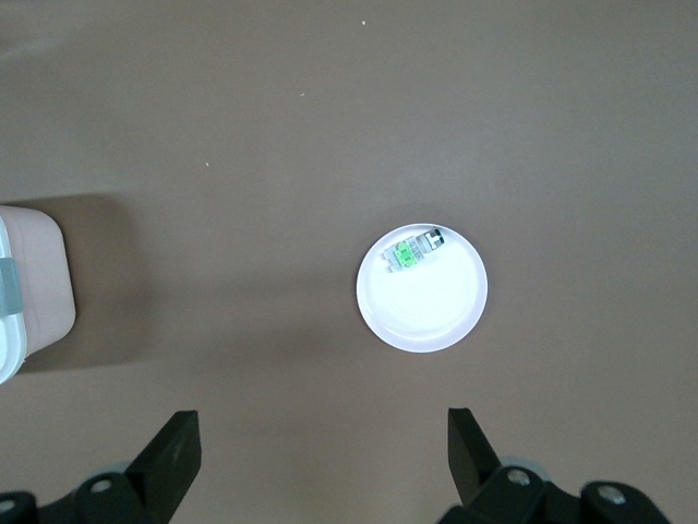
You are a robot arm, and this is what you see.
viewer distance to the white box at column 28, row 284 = 52.5 centimeters
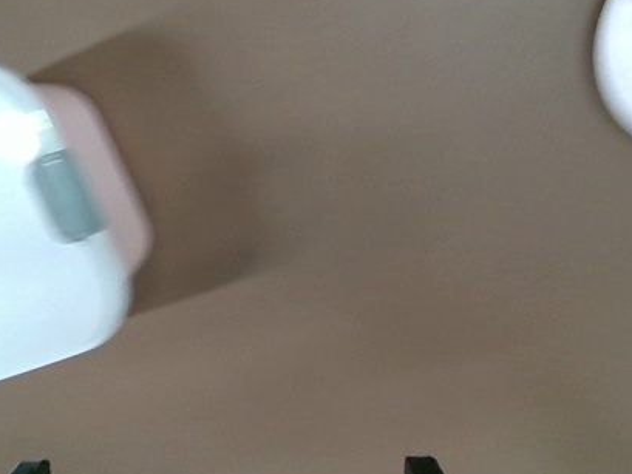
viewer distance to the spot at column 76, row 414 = 67.9 centimeters
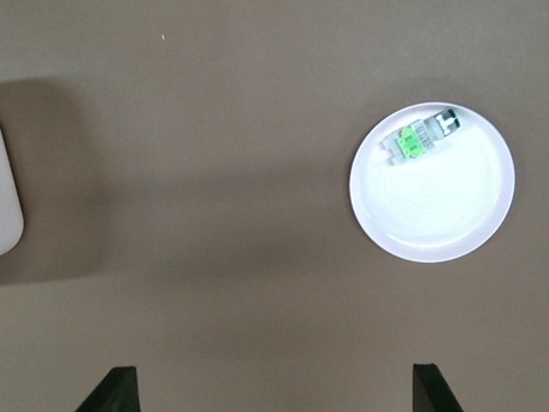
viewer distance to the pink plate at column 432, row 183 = 53.2 centimeters
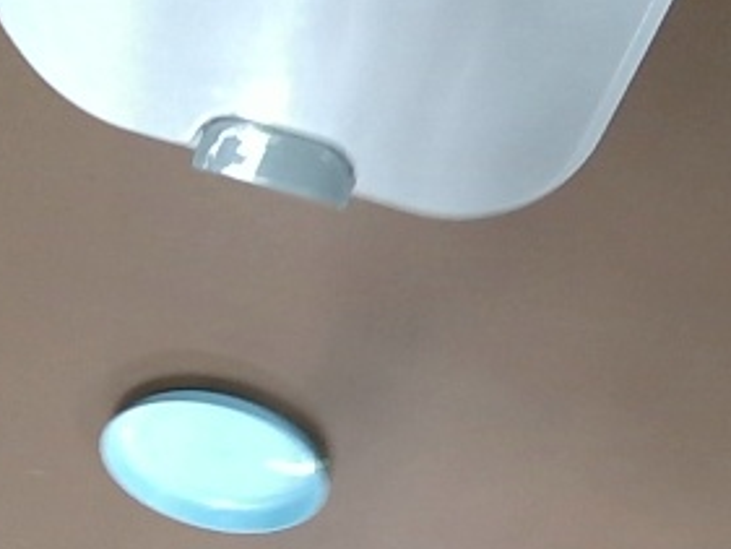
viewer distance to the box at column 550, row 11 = 36.9 centimeters
